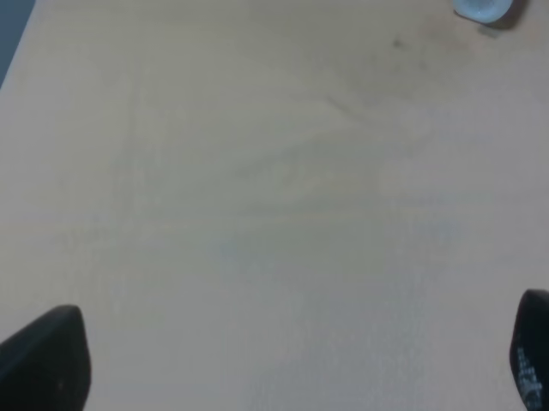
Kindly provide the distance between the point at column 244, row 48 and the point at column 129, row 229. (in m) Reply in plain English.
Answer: The distance separating the point at column 244, row 48 and the point at column 129, row 229 is roughly 0.209 meters.
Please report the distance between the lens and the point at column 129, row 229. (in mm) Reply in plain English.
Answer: The point at column 129, row 229 lies at roughly 388 millimeters from the camera.
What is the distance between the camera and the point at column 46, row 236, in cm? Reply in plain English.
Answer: The camera sees the point at column 46, row 236 at a depth of 38.6 centimeters.
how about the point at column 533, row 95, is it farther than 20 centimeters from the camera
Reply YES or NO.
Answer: YES
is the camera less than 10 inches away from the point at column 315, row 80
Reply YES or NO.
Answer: NO
